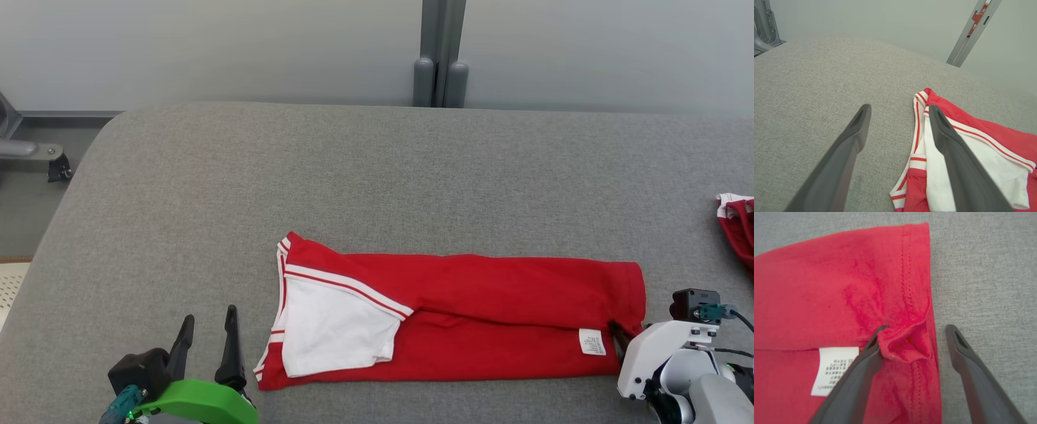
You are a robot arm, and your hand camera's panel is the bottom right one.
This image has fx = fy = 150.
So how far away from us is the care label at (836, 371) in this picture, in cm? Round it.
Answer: It's about 10 cm away.
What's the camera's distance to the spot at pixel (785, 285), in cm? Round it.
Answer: That's 12 cm.
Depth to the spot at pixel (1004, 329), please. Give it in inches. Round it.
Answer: Maybe 3 in.
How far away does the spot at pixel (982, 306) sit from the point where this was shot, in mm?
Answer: It's about 95 mm away.
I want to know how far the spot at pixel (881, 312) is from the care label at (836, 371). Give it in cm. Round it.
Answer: It comes to 5 cm.
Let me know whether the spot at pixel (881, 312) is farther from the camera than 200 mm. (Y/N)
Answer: N
